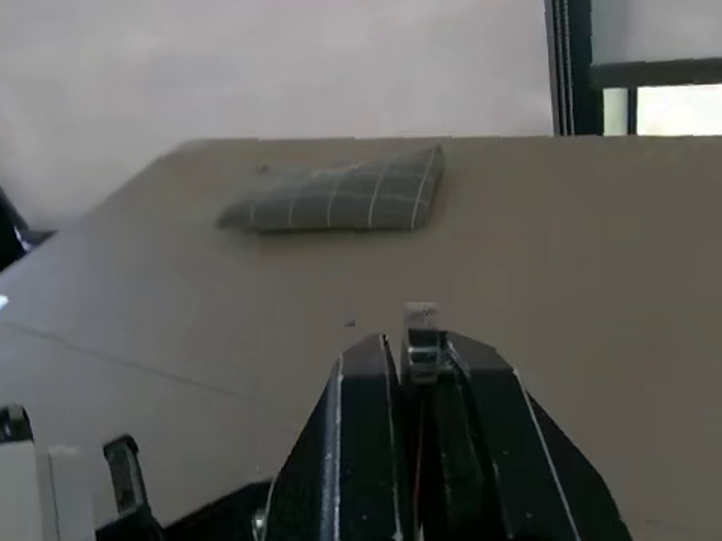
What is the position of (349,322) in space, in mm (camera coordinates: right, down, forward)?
(-8, 40, 450)

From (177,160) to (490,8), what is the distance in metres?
0.45

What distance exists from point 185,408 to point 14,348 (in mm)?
246

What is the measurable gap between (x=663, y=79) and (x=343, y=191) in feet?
1.36

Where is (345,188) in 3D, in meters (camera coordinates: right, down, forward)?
(-0.014, -0.074, 0.548)

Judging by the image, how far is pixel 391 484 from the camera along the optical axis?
6.1 centimetres

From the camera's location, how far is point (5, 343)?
0.57 meters

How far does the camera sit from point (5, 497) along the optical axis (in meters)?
0.17

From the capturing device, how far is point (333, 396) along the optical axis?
2.96 inches

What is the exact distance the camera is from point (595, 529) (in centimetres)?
5.9

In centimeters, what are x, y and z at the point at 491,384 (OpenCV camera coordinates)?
(1.6, 1.4, 7.4)

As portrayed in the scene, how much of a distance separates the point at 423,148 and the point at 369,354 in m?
0.53

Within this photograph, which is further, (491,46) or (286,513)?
(491,46)

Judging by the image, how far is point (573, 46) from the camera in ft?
2.31

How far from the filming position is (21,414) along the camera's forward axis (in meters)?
0.20

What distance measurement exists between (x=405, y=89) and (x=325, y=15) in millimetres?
151

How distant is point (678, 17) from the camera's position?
25.65 inches

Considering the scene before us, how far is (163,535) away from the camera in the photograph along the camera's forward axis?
8.01 inches

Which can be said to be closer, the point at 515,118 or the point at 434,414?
the point at 434,414

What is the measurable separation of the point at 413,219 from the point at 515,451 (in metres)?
0.47
